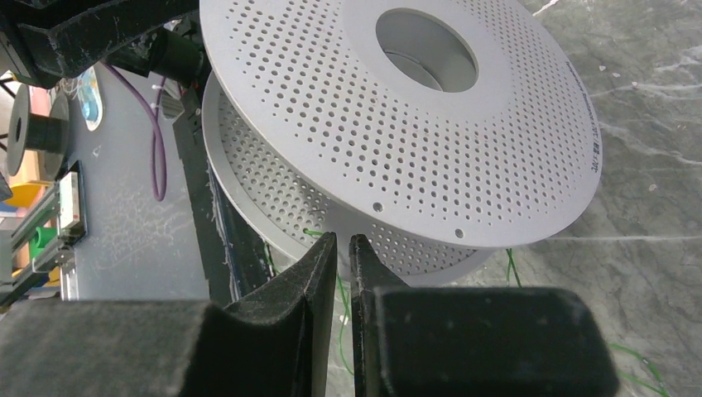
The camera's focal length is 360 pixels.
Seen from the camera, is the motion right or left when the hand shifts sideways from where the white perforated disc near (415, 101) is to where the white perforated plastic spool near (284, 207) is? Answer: left
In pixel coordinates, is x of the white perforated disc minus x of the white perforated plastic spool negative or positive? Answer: positive
